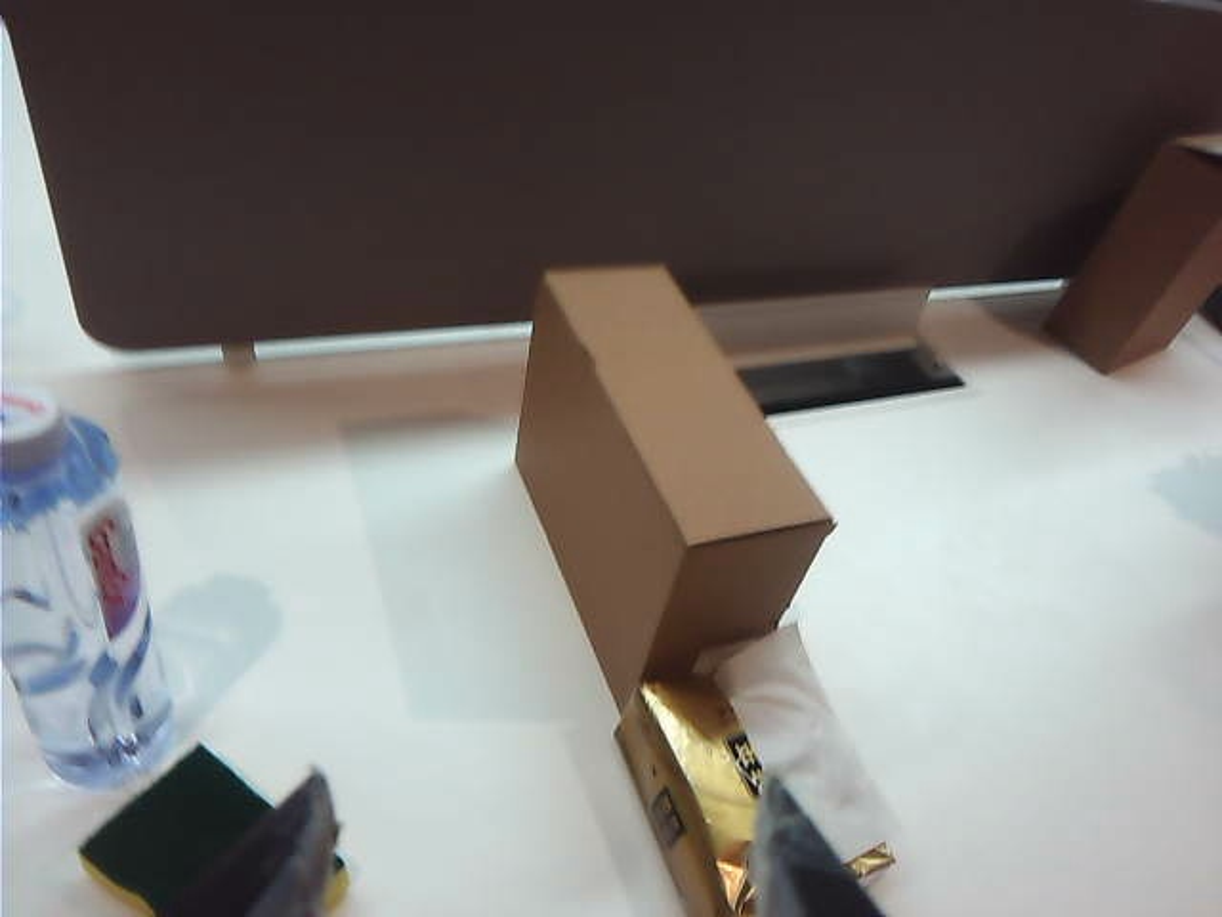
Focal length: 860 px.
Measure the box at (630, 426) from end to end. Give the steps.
Physical span ≈ 25.8 cm
Opposite edges: (552, 272), (737, 637)
Span in pixels = √((737 − 552)² + (637 − 272)²) = 409 px
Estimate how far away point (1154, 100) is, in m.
0.91
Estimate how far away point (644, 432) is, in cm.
47.6
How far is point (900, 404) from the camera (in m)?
0.87
